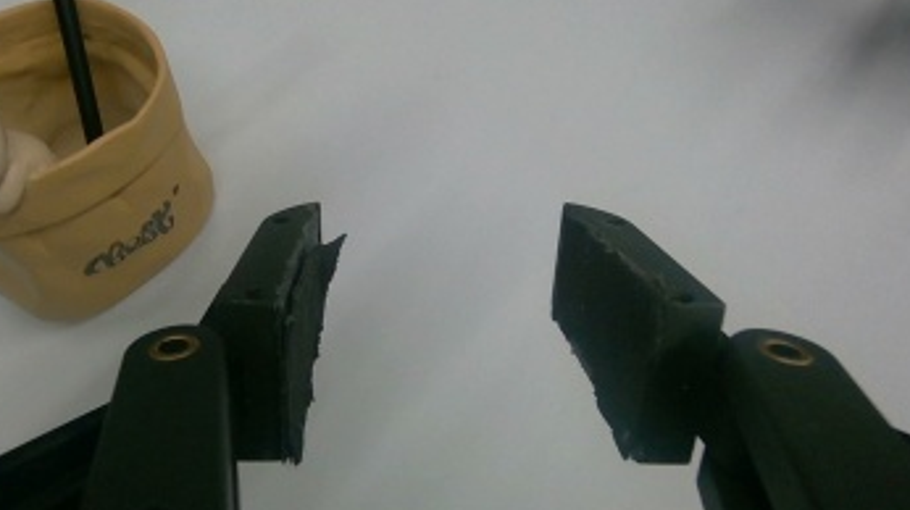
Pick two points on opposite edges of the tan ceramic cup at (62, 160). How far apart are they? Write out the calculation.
Physical size ≈ 9.8 cm
Endpoints: (5, 10), (116, 300)
Apparent size = √((116 - 5)² + (300 - 10)²) = 311 px
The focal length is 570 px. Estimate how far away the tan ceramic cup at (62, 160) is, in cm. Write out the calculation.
Depth = focal length × physical size / apparent size = 570 × 9.8 / 311 = 18.0 cm
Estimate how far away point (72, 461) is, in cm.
6.2
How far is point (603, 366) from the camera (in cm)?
8.4
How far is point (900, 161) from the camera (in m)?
0.270
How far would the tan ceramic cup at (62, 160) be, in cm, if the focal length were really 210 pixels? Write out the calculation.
Depth = focal length × physical size / apparent size = 210 × 9.8 / 311 = 6.6 cm
